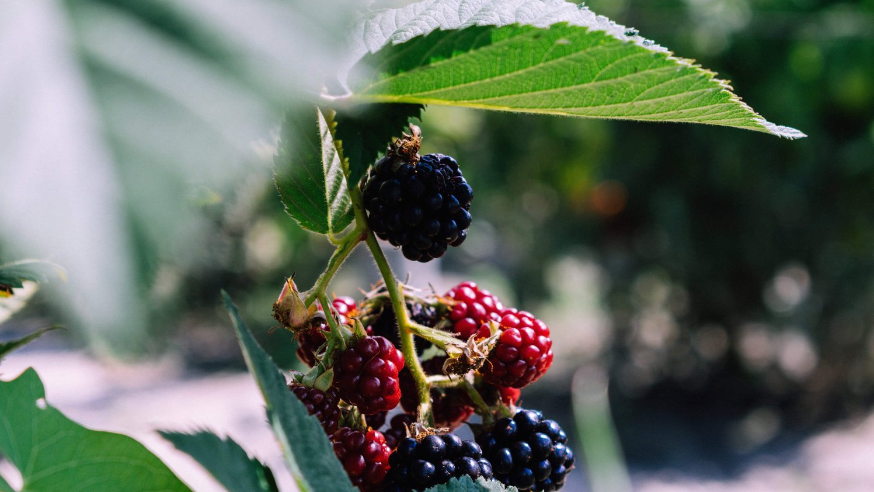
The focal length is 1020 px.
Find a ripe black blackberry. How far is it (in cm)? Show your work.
Location: (417, 200)
Opposite edges: (392, 144), (441, 256)
Size in the image = √((441 − 392)² + (256 − 144)²) = 122 px
Physical size ≈ 2.3 cm
Distance = focal length × physical size ÷ size in the image = 1020 × 2.3 ÷ 122 = 19.2 cm
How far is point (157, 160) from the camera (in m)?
0.100
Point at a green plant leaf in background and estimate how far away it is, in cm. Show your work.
Location: (312, 174)
Opposite edges: (295, 113), (327, 233)
Size in the image = √((327 − 295)² + (233 − 113)²) = 124 px
Physical size ≈ 2.2 cm
Distance = focal length × physical size ÷ size in the image = 1020 × 2.2 ÷ 124 = 18.1 cm
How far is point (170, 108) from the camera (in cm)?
10.1
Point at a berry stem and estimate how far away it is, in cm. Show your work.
Location: (397, 312)
Opposite edges: (354, 186), (432, 425)
Size in the image = √((432 − 354)² + (425 − 186)²) = 251 px
Physical size ≈ 4.9 cm
Distance = focal length × physical size ÷ size in the image = 1020 × 4.9 ÷ 251 = 19.9 cm
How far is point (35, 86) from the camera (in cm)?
10.0
